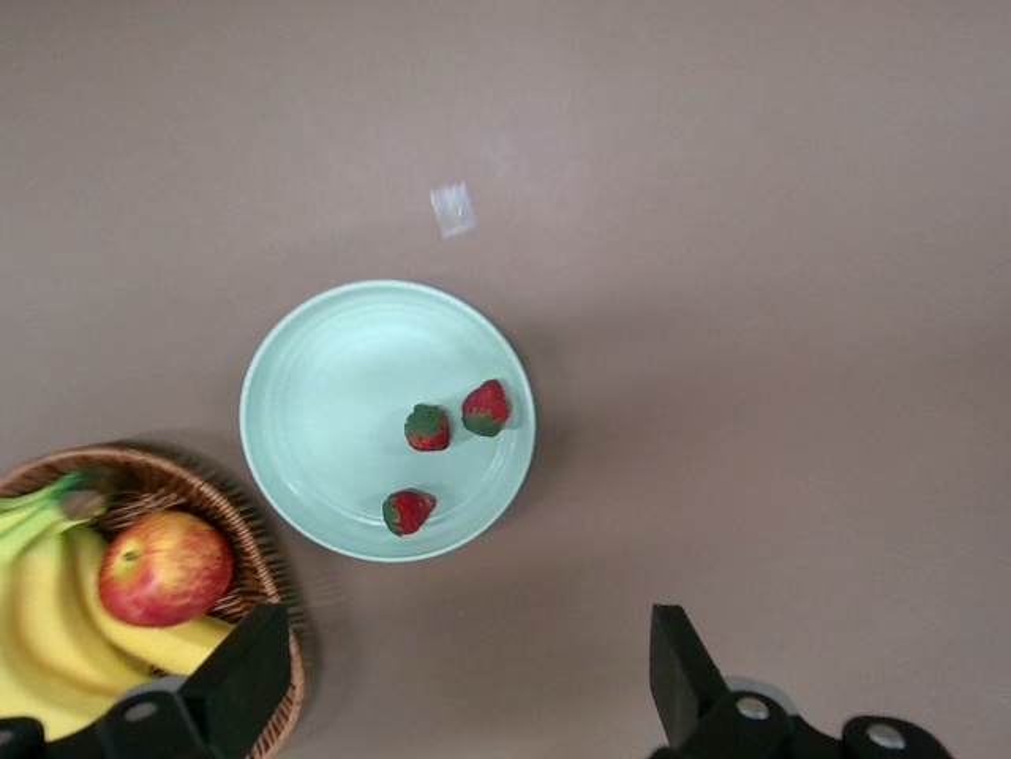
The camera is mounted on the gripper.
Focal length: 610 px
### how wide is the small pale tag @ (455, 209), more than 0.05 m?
no

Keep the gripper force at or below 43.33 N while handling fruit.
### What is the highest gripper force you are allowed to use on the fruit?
You set my gripper force limit at 43.33 N.

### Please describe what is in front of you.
I see a plain brownish-grey surface with a pale green plate holding three strawberries, and a small clear or whitish square lying beyond it. At the lower left is a woven brown basket with bananas and a red and yellow apple. Two black gripper fingers show along the bottom edge.

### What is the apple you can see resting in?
The woven basket, with the bananas.

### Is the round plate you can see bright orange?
No, the round plate is a pale mint green.

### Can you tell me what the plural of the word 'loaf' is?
The plural of 'loaf' is 'loaves'.

